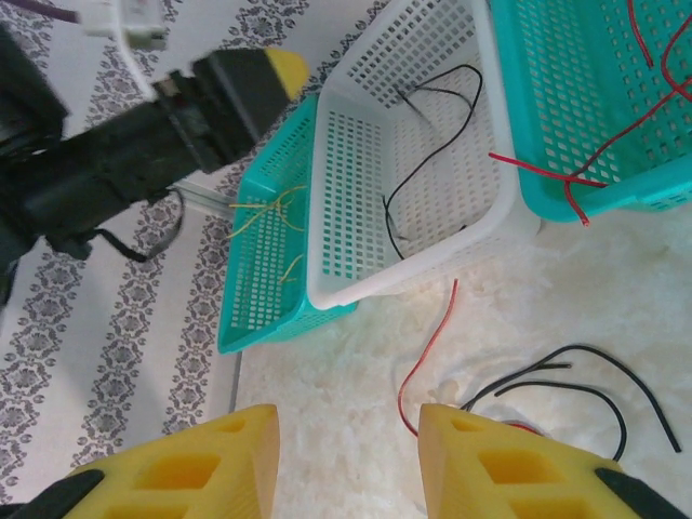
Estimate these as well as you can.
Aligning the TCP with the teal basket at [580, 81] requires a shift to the right.
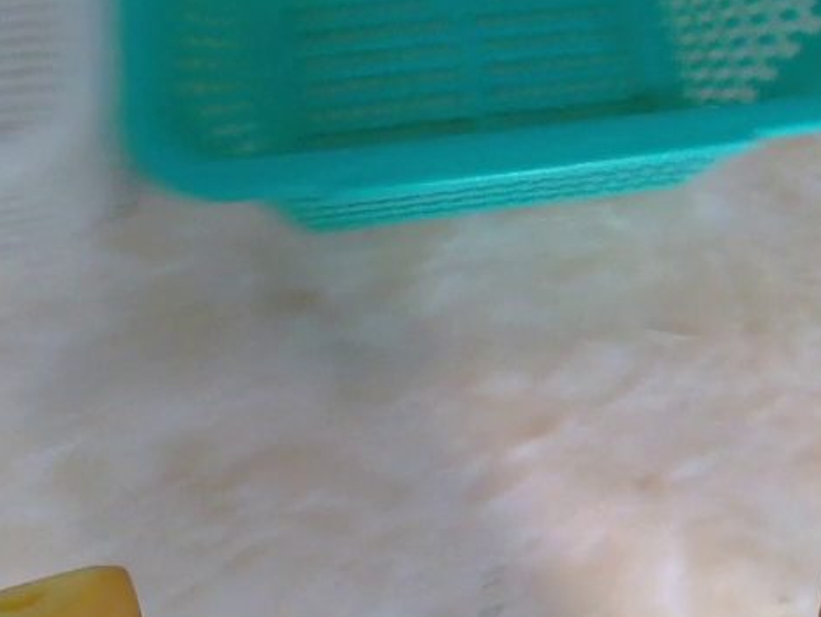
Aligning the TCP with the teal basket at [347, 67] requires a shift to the left.
